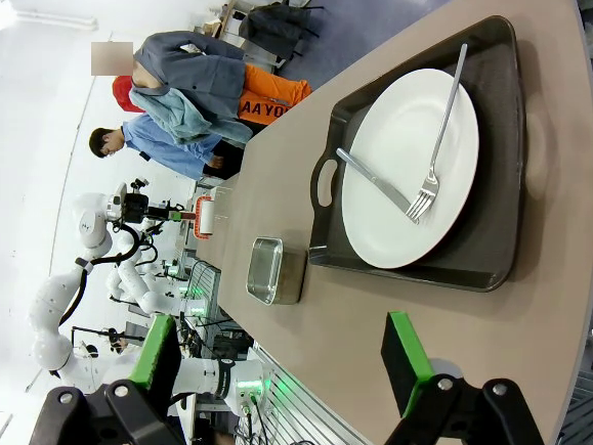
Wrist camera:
**How far away from the viewer does the spot at pixel (242, 294) sit in meters? A rough figure will do.**
About 1.02 meters

**Does the spot at pixel (328, 271) sit beyond the 0.4 meters mark from the camera?**
Yep

**Find the distance between the spot at pixel (74, 179) and the camera. I need it in meters. A rough figure will do.**
About 4.10 meters

**What distance is the spot at pixel (51, 189) from the camera at in meters? A rough figure will do.**
About 3.96 meters

**Along the viewing direction, how far away is the spot at pixel (340, 164) in meters? A rough figure will do.**
About 0.63 meters

**I'd like to know which is nearer the camera: the spot at pixel (340, 52) or the spot at pixel (509, 101).**
The spot at pixel (509, 101)

